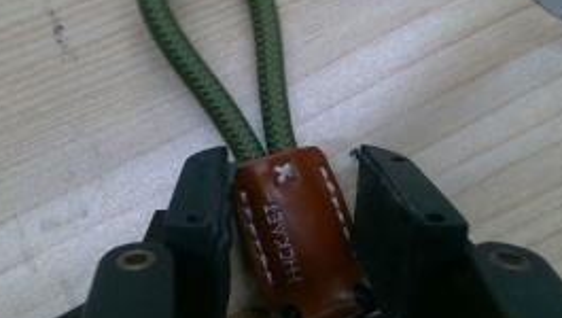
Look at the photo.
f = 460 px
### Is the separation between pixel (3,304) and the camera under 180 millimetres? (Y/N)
Y

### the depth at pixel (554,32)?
about 127 millimetres

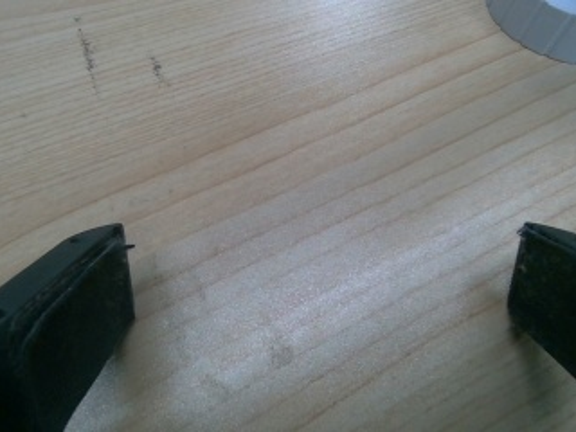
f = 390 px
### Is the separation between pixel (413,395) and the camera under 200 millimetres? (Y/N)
Y

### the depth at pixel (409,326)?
about 95 millimetres

